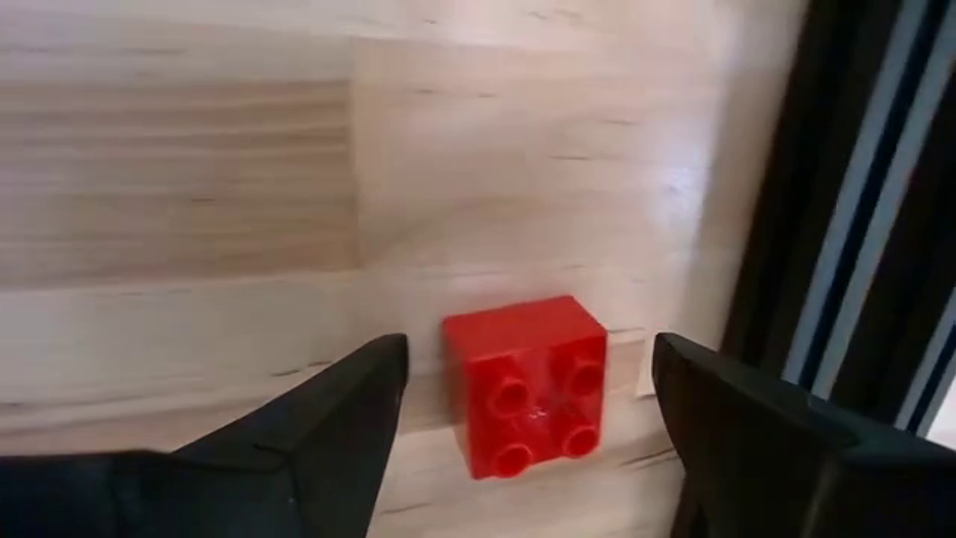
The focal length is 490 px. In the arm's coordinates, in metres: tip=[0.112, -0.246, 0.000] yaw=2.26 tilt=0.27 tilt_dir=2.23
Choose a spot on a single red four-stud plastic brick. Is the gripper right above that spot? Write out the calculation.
Single red four-stud plastic brick: pixel (526, 383)
Where the gripper would land: (535, 352)
Error right in the picture: about -0.006 m
Error up in the picture: about -0.001 m
Picture right, in the arm's axes = (cos(yaw), sin(yaw)) = (cos(2.26), sin(2.26)) = (-0.636, 0.772)
Picture up, in the arm's axes = (-sin(yaw), cos(yaw)) = (-0.772, -0.636)
Move = error right * picture right + error up * picture up = -0.006 * (-0.636, 0.772) + (-0.001) * (-0.772, -0.636) = (0.005, -0.004) m
New position = tip + move = (0.112, -0.246) + (0.005, -0.004) = (0.117, -0.250) m
Distance to move = sqrt(0.005^2 + (-0.004)^2) = 0.006 m
Lined up (within 0.02 m)? 0.006 < 0.02, so yes
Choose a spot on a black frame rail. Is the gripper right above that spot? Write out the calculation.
Black frame rail: pixel (852, 224)
Where the gripper would land: (535, 352)
Error right in the picture: about 0.082 m
Error up in the picture: about 0.024 m
Picture right, in the arm's axes = (cos(yaw), sin(yaw)) = (cos(2.26), sin(2.26)) = (-0.636, 0.772)
Picture up, in the arm's axes = (-sin(yaw), cos(yaw)) = (-0.772, -0.636)
Move = error right * picture right + error up * picture up = 0.082 * (-0.636, 0.772) + 0.024 * (-0.772, -0.636) = (-0.071, 0.048) m
New position = tip + move = (0.112, -0.246) + (-0.071, 0.048) = (0.041, -0.198) m
Distance to move = sqrt((-0.071)^2 + 0.048^2) = 0.086 m
Lined up (within 0.02 m)? 0.086 >= 0.02, so no
